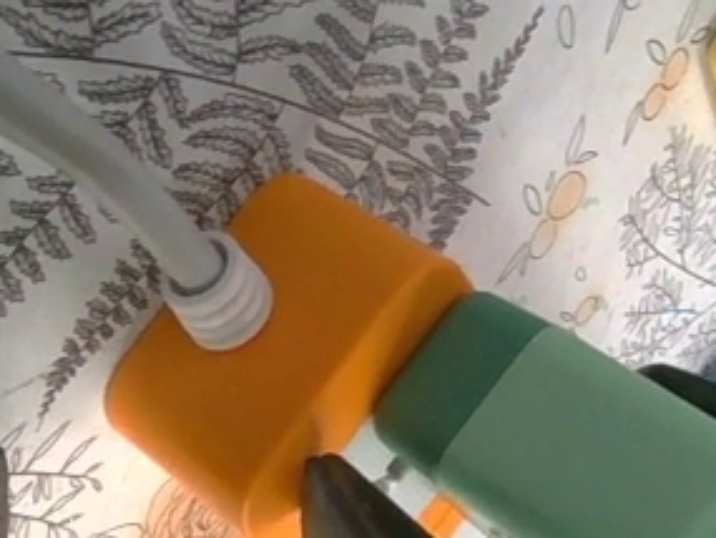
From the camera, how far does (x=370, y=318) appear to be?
0.15 meters

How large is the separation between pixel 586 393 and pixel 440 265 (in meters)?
0.03

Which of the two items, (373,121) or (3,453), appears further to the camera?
(373,121)

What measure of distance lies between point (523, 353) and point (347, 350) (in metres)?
0.02

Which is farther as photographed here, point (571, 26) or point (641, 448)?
point (571, 26)

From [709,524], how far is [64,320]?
0.09 meters

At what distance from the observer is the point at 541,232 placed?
23.5 centimetres

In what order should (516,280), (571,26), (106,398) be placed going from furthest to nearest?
1. (516,280)
2. (571,26)
3. (106,398)

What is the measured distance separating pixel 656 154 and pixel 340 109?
111 mm

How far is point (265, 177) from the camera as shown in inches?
6.42

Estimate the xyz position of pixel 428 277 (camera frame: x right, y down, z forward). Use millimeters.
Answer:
(9, 1, 151)

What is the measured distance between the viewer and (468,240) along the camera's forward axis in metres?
0.21

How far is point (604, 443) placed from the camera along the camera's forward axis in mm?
140

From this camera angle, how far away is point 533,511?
0.14 meters

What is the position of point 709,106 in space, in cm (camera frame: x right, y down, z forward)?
(7.8, -3.6, 26.6)

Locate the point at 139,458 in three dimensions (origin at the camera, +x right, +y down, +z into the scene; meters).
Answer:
(-0.035, 0.031, 0.170)

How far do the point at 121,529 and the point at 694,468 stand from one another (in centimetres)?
9.0

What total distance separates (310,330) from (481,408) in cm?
2.5

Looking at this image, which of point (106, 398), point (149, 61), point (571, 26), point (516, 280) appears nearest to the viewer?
point (149, 61)

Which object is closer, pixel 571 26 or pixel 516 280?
pixel 571 26

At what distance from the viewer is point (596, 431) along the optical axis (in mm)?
141

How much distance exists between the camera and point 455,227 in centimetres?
20.9

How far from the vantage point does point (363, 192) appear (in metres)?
0.18
